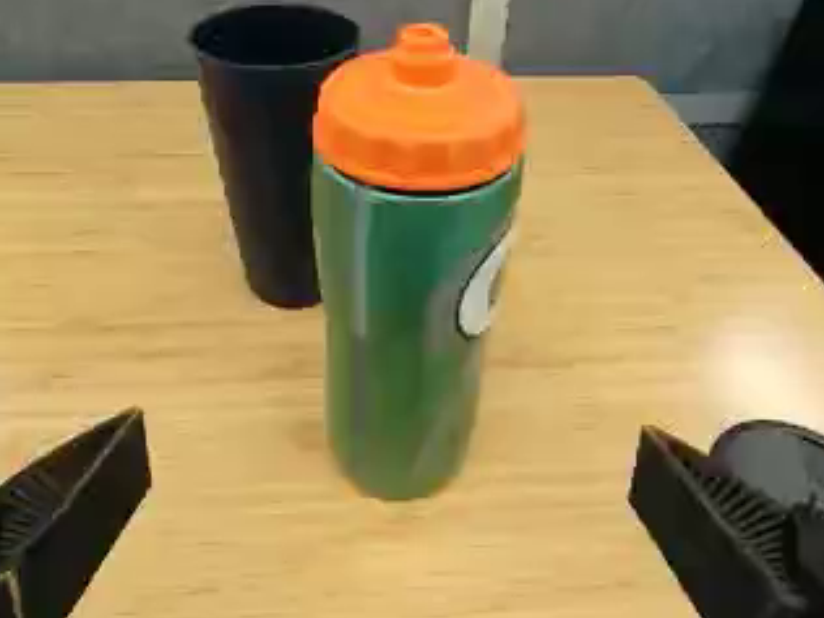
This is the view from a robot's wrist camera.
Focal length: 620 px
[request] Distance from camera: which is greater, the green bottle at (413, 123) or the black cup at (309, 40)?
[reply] the black cup
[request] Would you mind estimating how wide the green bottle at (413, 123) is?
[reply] around 64 millimetres
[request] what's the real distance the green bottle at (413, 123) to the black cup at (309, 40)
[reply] around 193 millimetres
